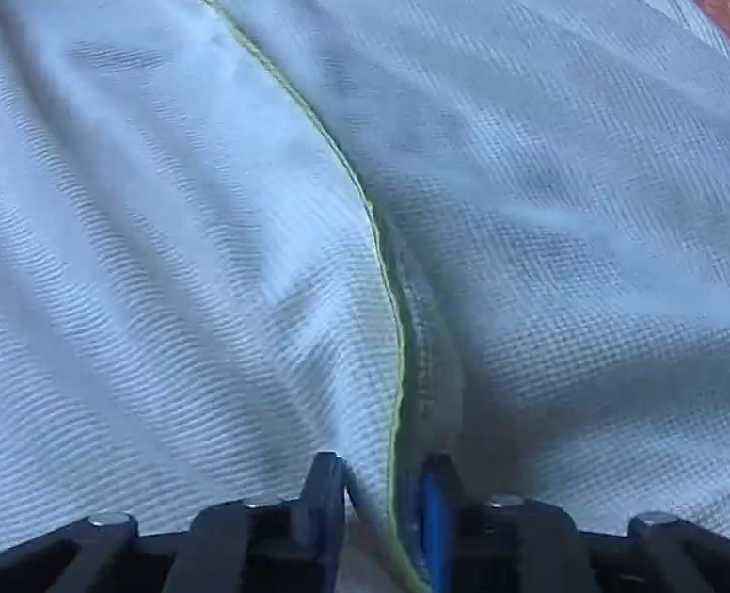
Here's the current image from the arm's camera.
1. Given 400 mm, is the white waffle-knit garment at (555, 216) nearer the camera than that? Reply YES or NO.
YES.
2. Does pixel (729, 258) or pixel (342, 305) sit farther from the camera?
Pixel (729, 258) is more distant.
3. please estimate depth for pixel (204, 378)
173 mm from the camera.
4. what is distance of pixel (51, 381) to the camera
Roughly 167 mm.
5. What is the direct line distance between the white waffle-knit garment at (555, 216) and pixel (204, 378)?
Looks like 118 mm.
